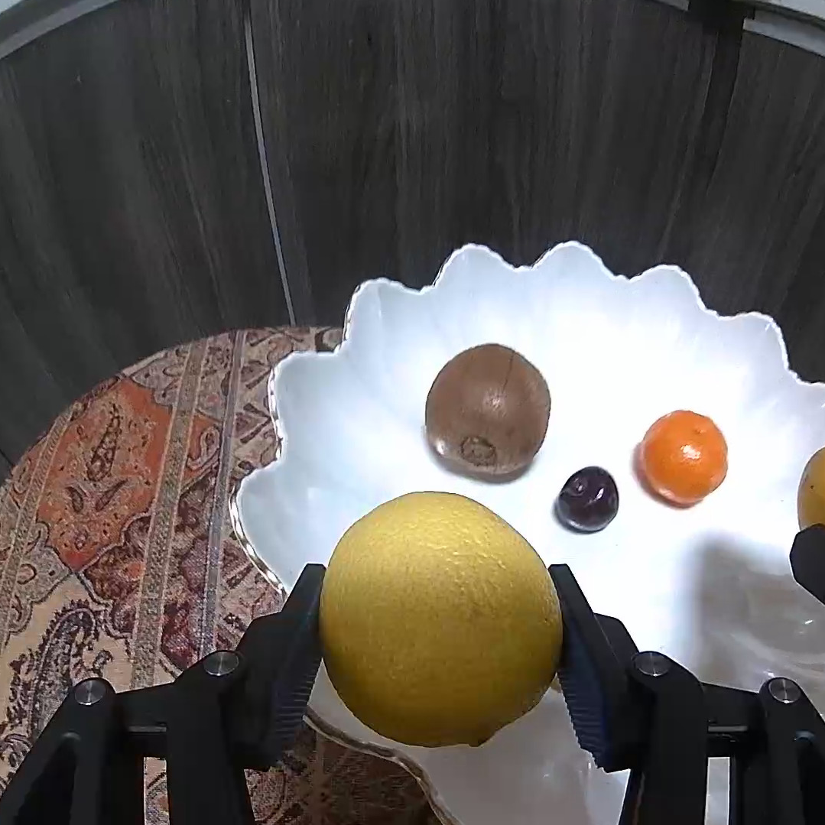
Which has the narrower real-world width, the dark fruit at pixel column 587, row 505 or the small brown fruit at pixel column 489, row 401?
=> The dark fruit.
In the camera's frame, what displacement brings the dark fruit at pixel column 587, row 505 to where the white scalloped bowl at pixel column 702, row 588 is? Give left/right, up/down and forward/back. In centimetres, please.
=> 5.9 cm to the right, 4.0 cm down, 0.5 cm back.
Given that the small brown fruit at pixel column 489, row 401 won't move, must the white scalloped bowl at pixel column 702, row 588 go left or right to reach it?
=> Left.
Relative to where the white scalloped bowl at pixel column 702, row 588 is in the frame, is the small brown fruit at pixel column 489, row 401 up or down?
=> Up.
